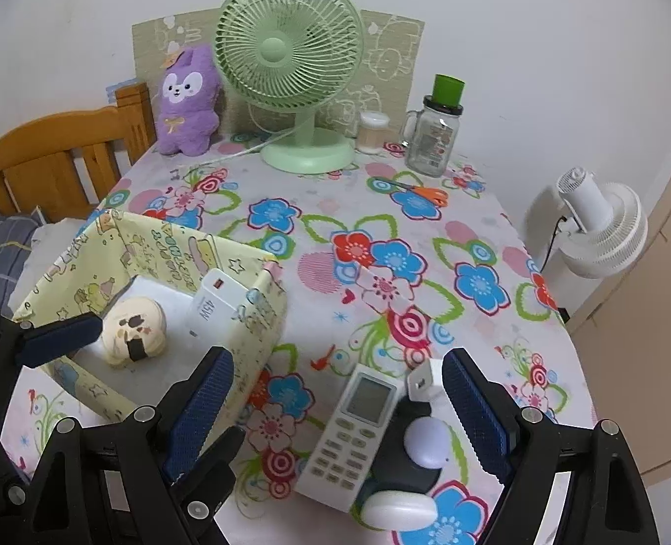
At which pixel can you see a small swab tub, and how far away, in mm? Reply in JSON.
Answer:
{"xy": [373, 132], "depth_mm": 521}

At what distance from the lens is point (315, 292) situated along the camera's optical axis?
12.45 inches

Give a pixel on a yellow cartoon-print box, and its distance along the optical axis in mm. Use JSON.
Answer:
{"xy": [260, 333], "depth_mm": 211}

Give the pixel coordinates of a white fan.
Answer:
(601,229)

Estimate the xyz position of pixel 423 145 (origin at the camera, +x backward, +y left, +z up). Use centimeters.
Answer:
(-48.1, -15.2, 22.0)

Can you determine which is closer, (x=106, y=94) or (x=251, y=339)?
(x=251, y=339)

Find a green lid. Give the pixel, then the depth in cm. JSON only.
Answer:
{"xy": [447, 91], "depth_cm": 40.6}

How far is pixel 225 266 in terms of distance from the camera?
0.237 m

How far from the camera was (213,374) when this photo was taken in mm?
94

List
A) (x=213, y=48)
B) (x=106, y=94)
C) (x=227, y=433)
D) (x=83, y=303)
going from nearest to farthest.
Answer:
1. (x=227, y=433)
2. (x=83, y=303)
3. (x=213, y=48)
4. (x=106, y=94)

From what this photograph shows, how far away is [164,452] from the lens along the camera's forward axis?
0.062m

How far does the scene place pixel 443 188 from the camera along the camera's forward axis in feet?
1.638

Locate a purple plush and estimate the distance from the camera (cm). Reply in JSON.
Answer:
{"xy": [188, 100], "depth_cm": 43.6}

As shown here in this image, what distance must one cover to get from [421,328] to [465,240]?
0.177 m

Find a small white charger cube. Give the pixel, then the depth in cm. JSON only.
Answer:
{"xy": [421, 381], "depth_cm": 23.0}

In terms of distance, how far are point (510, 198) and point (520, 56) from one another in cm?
38.9

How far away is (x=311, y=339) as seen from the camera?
10.99 inches

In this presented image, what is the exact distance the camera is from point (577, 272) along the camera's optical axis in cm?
58.2

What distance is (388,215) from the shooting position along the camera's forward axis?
1.386 ft

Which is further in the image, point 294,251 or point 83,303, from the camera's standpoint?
point 294,251

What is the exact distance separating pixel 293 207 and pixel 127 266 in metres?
0.233

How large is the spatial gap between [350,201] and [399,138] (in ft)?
0.914

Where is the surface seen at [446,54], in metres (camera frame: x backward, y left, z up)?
(-0.460, -0.220, 0.434)
